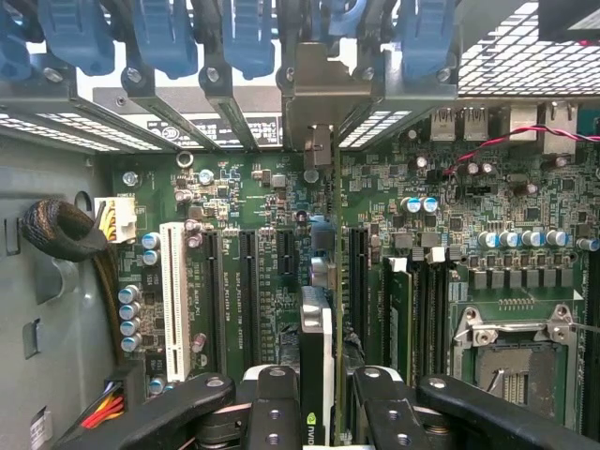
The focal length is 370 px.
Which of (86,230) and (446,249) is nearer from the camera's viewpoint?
(86,230)

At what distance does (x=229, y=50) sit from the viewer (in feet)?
0.28

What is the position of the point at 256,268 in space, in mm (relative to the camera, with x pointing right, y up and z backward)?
(-24, -22, -210)

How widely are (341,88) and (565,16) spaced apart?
5.0 centimetres

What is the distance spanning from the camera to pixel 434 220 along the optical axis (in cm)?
21.3

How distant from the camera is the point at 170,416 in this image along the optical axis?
3.20 inches

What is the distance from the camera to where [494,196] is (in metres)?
0.21

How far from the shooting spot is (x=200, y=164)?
20.7cm

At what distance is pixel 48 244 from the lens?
14.4 centimetres

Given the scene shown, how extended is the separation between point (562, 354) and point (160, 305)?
9.61 inches

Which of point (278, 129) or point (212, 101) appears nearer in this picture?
point (212, 101)

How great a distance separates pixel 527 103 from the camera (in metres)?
0.18

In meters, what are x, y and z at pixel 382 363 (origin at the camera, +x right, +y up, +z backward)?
(0.049, -0.079, -0.217)

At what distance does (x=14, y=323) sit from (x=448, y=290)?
0.21 m

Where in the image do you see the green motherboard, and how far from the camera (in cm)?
(234, 187), 20.9 cm

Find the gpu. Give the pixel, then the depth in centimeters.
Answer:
[316,342], 13.4 centimeters

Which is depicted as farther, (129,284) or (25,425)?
(129,284)

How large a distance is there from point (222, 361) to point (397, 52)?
0.604 ft

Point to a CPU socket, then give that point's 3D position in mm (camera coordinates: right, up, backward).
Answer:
(511, 366), at (128, -83, -221)

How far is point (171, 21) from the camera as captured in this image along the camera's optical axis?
3.16 inches
